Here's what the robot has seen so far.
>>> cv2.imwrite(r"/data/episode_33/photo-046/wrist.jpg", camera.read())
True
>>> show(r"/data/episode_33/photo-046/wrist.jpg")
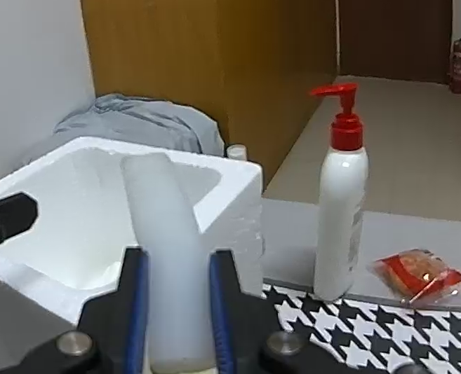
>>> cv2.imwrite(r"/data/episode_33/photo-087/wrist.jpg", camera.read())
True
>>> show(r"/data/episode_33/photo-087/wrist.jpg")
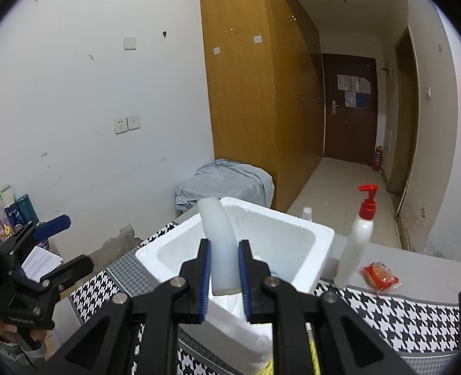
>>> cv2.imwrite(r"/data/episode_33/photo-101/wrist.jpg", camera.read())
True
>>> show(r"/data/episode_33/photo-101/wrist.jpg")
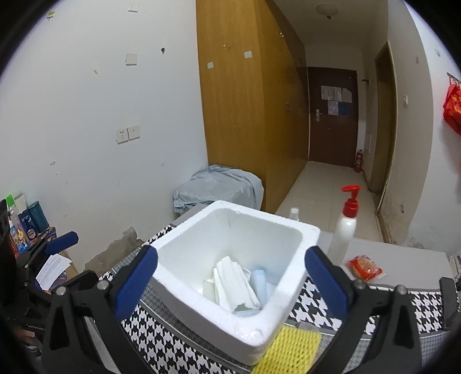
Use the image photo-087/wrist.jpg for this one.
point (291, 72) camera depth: 138 cm.
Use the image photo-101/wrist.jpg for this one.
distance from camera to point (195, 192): 129 cm.
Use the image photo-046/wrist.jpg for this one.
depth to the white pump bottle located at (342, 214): 35 cm.
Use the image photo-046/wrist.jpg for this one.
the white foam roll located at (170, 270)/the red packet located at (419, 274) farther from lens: The red packet.
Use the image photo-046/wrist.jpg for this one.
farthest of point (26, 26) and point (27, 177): Point (26, 26).
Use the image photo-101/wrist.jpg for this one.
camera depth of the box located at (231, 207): 28 cm.
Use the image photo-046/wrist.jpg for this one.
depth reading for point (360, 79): 362 cm.
